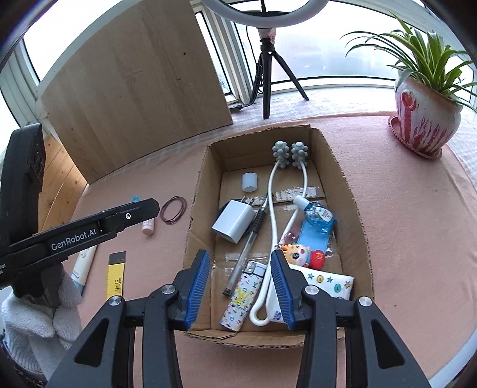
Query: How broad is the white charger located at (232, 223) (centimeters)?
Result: About 3.7 centimeters
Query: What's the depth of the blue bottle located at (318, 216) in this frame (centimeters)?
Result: About 19.5 centimeters
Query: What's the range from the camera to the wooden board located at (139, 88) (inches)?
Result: About 12.7 inches
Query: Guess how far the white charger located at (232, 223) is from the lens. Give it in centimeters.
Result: About 22.0 centimeters
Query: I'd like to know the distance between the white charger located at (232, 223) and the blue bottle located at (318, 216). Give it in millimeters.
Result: About 101 millimeters
